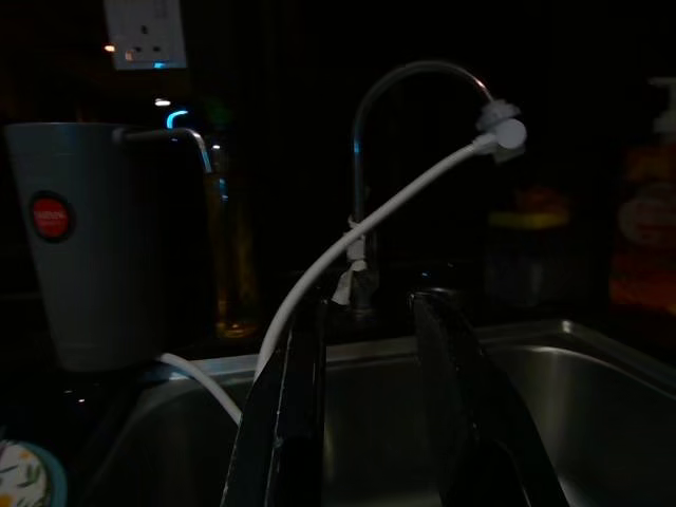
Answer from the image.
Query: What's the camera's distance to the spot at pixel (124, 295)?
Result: 0.418 m
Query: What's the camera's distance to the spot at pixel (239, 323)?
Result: 0.501 m
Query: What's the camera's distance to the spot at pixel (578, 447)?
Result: 0.466 m
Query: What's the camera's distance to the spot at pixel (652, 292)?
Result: 0.502 m
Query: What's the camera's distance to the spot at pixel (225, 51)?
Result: 0.518 m
